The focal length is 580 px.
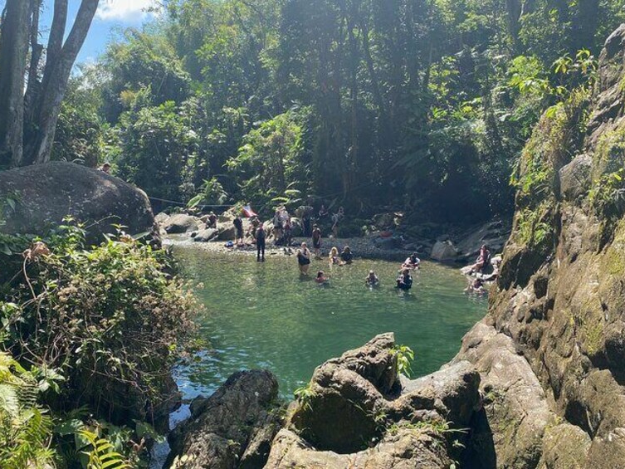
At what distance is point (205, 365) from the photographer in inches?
488

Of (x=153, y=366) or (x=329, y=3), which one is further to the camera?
(x=329, y=3)

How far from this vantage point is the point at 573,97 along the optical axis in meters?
9.43

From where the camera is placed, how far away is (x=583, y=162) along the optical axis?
8.29m

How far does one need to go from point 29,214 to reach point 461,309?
12.4 meters

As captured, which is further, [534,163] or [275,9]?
[275,9]

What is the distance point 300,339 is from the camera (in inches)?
570

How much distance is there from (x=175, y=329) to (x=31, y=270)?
231 cm

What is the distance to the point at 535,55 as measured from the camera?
2793 centimetres

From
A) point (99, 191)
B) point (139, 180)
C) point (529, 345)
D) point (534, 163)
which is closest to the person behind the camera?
point (529, 345)

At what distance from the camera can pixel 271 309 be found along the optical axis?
17.7 m

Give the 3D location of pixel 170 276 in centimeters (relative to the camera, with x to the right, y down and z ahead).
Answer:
(-302, 88, 1237)

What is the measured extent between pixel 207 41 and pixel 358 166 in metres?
33.4

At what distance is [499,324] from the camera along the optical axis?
385 inches

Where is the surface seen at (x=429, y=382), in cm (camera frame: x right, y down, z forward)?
(152, 191, 758)

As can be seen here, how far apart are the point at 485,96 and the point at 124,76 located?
47.2 metres

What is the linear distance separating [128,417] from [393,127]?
31.4m

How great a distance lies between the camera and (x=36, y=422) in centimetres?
594

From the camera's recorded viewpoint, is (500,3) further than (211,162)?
No

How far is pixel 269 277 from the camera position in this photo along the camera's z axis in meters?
23.0

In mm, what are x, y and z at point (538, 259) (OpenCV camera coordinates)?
(3557, 392, 9234)

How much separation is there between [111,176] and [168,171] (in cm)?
3561

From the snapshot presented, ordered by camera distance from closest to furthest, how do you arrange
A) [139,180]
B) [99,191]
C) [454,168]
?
[99,191] < [454,168] < [139,180]
